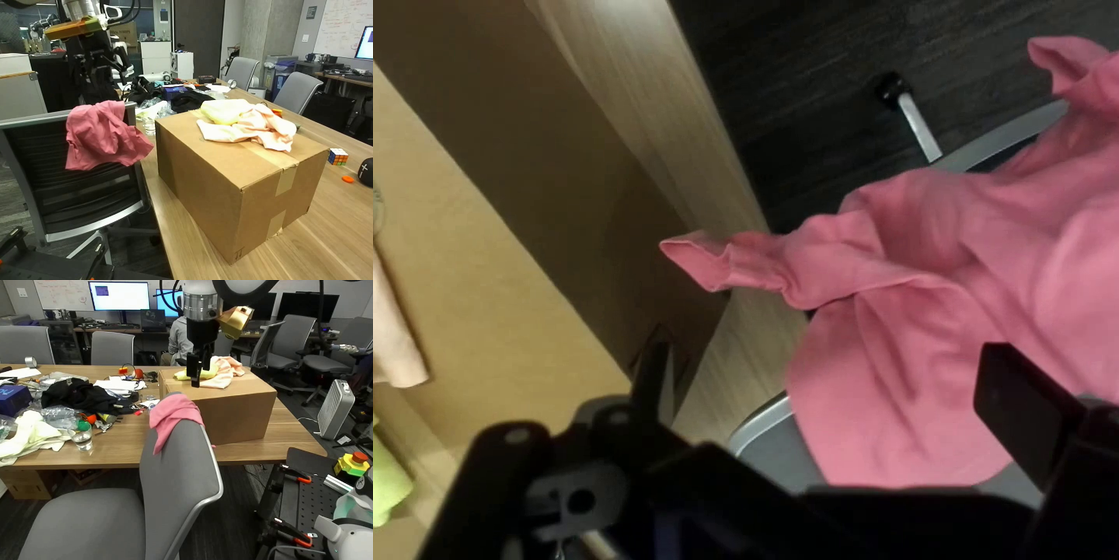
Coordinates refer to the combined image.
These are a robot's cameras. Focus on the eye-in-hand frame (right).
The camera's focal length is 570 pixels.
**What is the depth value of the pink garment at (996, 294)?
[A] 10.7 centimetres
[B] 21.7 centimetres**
[B]

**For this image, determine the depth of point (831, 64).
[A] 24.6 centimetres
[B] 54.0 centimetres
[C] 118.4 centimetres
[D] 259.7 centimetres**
[C]

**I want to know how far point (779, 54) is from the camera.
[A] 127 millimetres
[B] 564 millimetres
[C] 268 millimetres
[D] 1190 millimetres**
[D]

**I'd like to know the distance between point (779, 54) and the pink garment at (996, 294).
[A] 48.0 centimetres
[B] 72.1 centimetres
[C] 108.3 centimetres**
[C]

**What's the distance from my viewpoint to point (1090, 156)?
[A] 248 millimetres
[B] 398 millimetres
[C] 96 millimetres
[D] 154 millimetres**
[A]

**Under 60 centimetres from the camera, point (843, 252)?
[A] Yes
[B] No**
[A]

